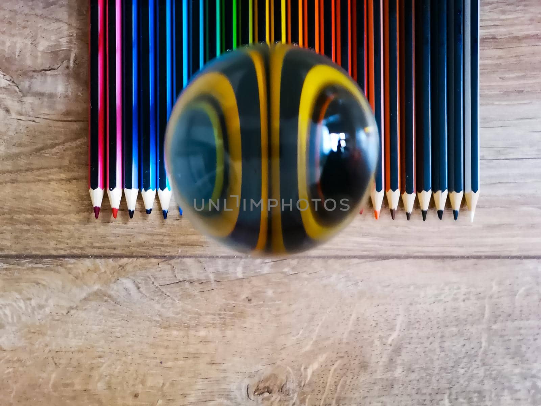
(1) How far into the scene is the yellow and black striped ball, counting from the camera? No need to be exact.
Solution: 22 cm.
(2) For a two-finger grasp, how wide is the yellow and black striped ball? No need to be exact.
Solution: 8 cm.
